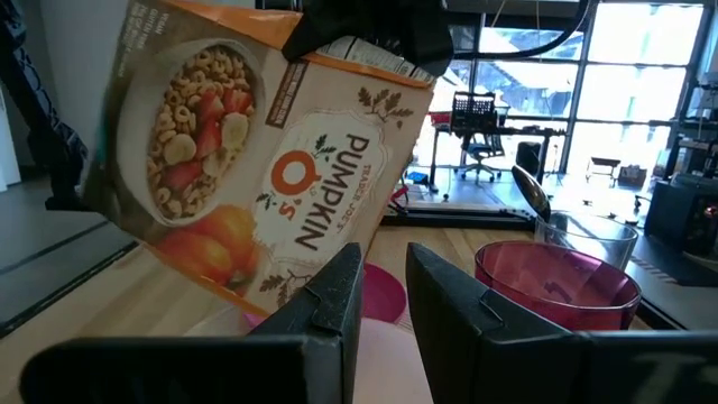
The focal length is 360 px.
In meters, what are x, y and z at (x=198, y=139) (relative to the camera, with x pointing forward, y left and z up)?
(0.295, 0.129, 0.052)

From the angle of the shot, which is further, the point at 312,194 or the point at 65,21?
the point at 65,21

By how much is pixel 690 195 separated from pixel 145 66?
4.101 meters

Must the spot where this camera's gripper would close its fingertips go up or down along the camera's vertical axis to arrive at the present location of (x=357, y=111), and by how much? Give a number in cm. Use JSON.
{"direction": "up", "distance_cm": 8.5}

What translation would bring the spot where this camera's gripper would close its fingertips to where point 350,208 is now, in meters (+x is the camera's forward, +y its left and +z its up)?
(0.137, 0.015, 0.016)

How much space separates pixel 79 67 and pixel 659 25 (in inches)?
248.31

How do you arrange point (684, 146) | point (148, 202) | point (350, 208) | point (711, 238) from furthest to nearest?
point (684, 146), point (711, 238), point (148, 202), point (350, 208)

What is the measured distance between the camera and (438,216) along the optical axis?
0.783 m

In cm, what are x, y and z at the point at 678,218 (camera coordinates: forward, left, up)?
(317.3, -283.8, -12.7)

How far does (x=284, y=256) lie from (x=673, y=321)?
475 millimetres

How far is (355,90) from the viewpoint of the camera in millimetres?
267

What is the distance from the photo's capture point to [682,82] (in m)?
4.127

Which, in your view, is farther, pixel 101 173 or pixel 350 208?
pixel 101 173

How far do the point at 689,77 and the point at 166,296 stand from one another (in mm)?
5626

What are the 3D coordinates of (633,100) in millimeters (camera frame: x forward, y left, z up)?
(4252, -3271, 1223)

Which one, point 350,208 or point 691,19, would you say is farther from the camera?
point 691,19

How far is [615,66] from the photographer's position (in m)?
4.258

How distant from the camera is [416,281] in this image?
0.094 m

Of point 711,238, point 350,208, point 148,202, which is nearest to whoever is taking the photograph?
point 350,208

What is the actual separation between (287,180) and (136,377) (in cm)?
23.6

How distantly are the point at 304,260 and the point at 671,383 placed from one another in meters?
0.217

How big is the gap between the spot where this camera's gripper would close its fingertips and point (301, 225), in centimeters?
14.9

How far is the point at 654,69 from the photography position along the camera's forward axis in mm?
4180

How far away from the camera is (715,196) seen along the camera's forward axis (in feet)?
9.939

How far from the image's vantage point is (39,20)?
346.5 cm

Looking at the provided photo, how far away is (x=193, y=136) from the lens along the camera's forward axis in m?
0.297

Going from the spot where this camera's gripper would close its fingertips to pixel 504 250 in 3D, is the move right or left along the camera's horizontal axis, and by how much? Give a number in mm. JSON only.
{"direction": "right", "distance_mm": 94}
